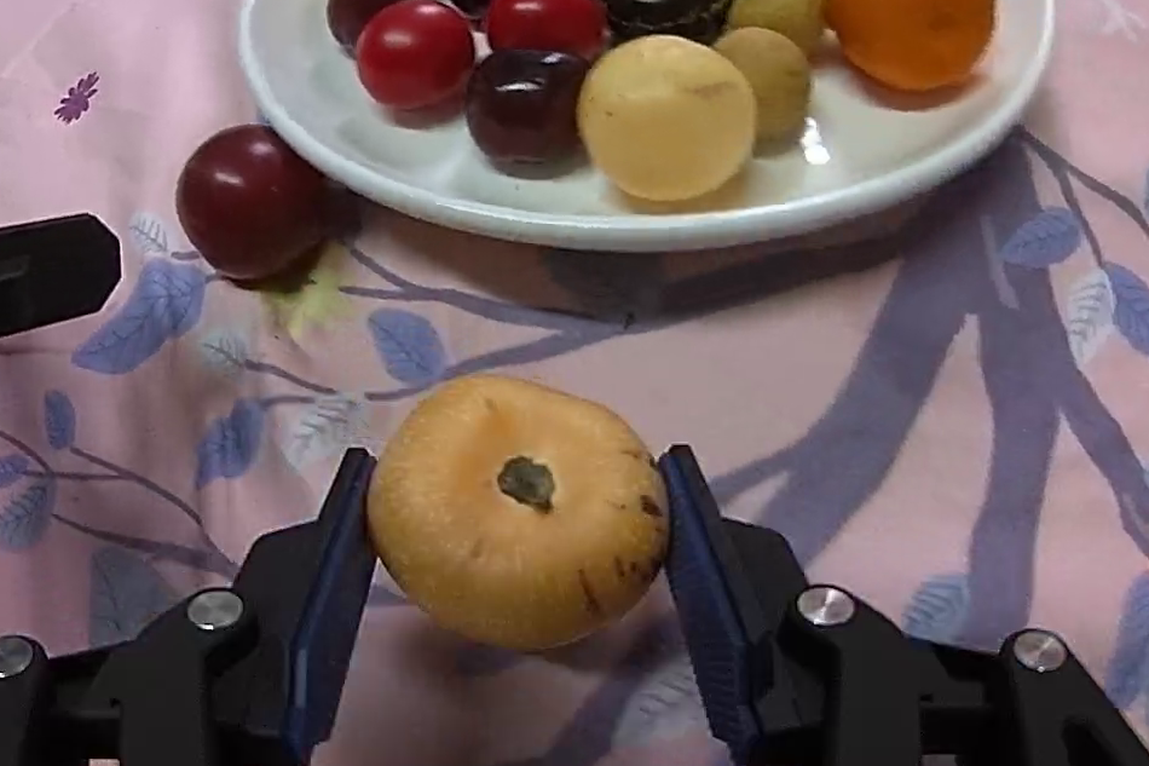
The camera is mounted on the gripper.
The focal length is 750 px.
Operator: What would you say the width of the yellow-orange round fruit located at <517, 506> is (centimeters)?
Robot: approximately 4.4 cm
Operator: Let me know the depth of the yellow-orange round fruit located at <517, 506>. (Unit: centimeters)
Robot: approximately 10.1 cm
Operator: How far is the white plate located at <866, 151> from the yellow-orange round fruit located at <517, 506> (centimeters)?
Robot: approximately 13.0 cm
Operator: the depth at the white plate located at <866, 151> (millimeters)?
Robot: approximately 173 mm
